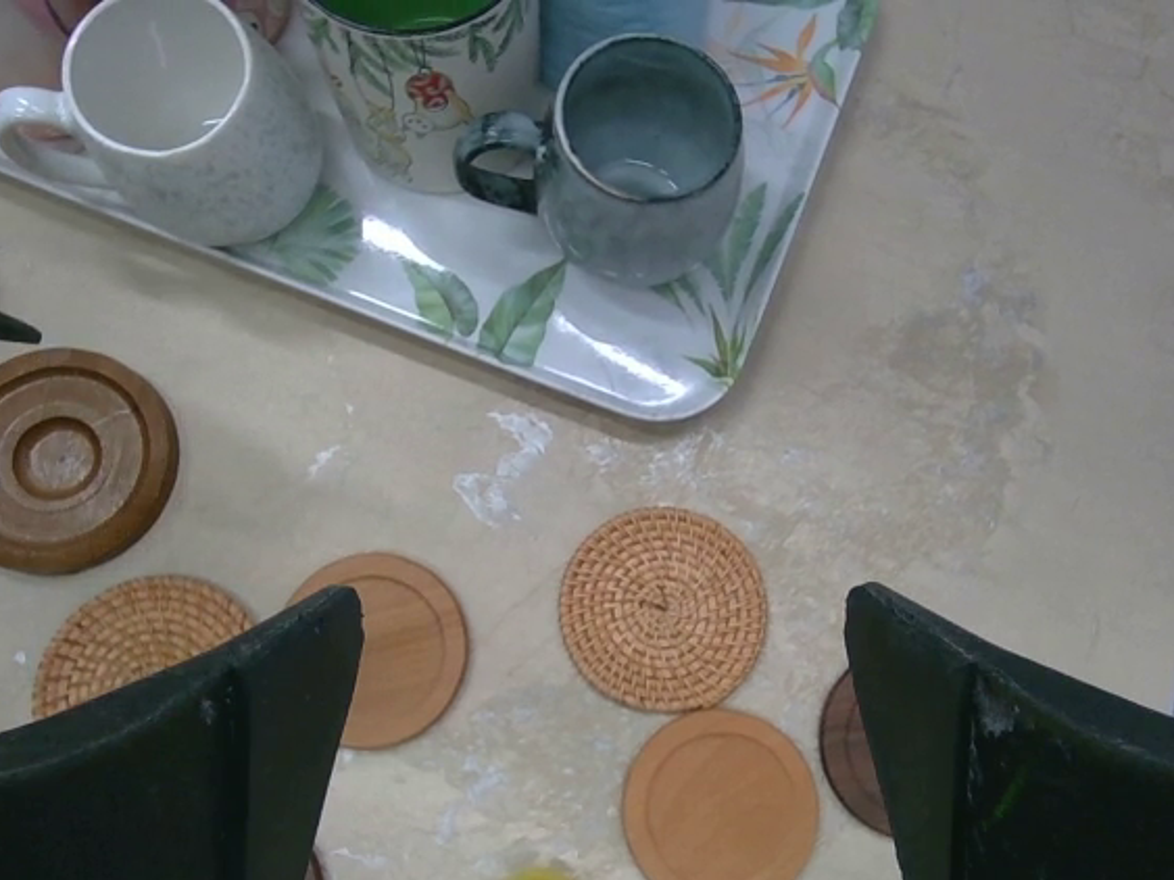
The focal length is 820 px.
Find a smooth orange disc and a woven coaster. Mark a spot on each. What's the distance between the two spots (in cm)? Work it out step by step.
Smooth orange disc: pixel (722, 812), depth ≈ 37.5 cm
Woven coaster: pixel (662, 589), depth ≈ 39.5 cm
Offset in the image plane ≈ 10.4 cm
Depth offset = 39.5 - 37.5 = 2.0 cm
Distance = √(offset in the image plane² + depth offset²) = √(10.4² + 2.0²) = 10.6 cm
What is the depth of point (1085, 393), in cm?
42.8
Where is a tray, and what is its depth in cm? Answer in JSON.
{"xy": [461, 272], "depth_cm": 41.7}
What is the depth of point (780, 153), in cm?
44.0
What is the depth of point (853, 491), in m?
0.412
